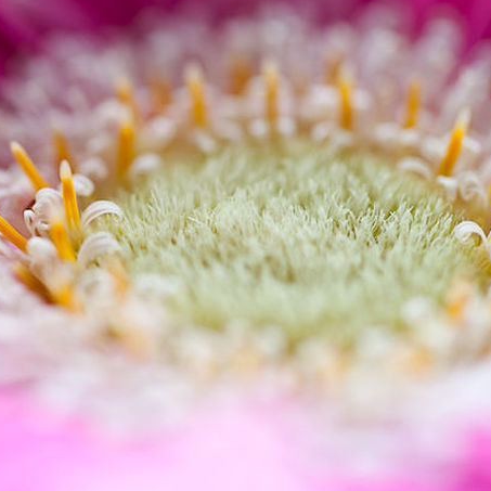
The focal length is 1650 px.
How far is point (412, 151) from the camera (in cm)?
7.5
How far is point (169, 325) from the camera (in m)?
0.062
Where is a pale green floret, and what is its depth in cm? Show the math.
Position in the image: (295, 240)
Endpoints: (110, 227), (480, 253)
Apparent span = sqrt((480 - 110)^2 + (253 - 227)^2) = 371 px
True span ≈ 1.5 cm
Distance = focal length * true span / apparent span = 1650 * 1.5 / 371 = 6.7 cm
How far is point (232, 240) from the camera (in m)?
0.067
